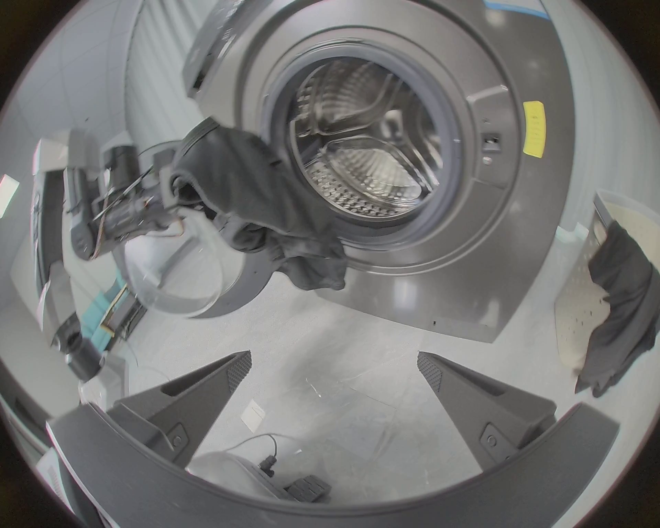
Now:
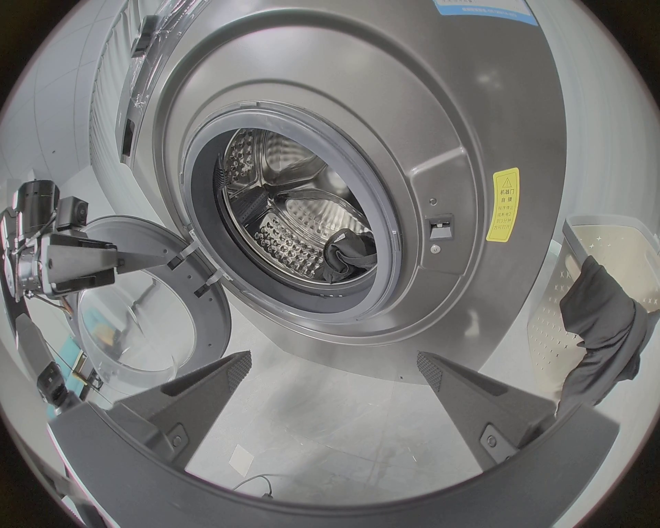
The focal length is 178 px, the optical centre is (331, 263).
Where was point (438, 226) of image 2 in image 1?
[489, 141]
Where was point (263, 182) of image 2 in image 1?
[316, 131]
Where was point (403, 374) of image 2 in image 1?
[436, 319]
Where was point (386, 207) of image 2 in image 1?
[452, 120]
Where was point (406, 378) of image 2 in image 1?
[439, 324]
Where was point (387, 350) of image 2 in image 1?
[430, 282]
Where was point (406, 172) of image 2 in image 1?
[466, 98]
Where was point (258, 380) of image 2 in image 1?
[290, 323]
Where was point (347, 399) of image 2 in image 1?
[377, 344]
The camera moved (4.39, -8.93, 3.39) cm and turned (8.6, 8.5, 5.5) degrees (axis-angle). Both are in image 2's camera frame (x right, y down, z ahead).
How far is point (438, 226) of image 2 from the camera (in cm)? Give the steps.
Match in image 1: (489, 141)
Lens distortion: too large to triangulate
Estimated depth ≈ 12.7 cm
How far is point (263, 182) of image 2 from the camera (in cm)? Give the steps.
Match in image 1: (316, 131)
Lens distortion: too large to triangulate
Estimated depth ≈ 50.8 cm
